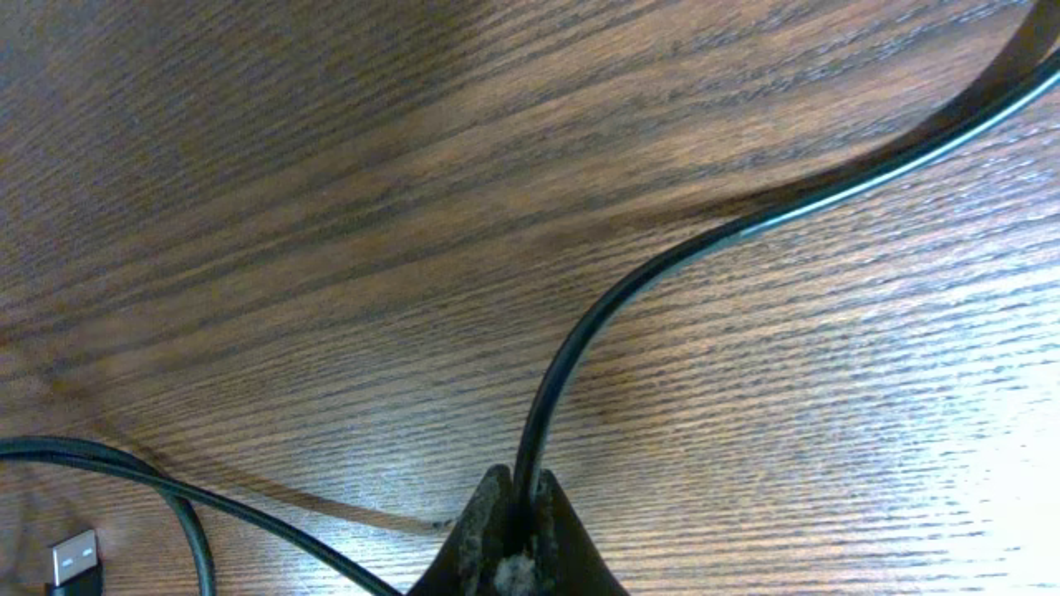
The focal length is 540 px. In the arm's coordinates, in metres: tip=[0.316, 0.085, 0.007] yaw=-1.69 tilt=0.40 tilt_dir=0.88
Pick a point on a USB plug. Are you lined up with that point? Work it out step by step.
USB plug: at (75, 557)
Where the gripper would land: (553, 447)
Gap right in the picture: about -0.164 m
Gap up in the picture: about -0.070 m
Picture right, in the arm's axes = (cos(yaw), sin(yaw)) = (cos(-1.69), sin(-1.69)) = (-0.119, -0.993)
Picture up, in the arm's axes = (-sin(yaw), cos(yaw)) = (0.993, -0.119)
Move = gap right * picture right + gap up * picture up = -0.164 * (-0.119, -0.993) + (-0.070) * (0.993, -0.119) = (-0.050, 0.171) m
New position = tip + move = (0.316, 0.085) + (-0.050, 0.171) = (0.266, 0.256) m
Distance to move = sqrt((-0.050)^2 + 0.171^2) = 0.178 m
Lined up (within 0.02 m)? 0.178 >= 0.02, so no
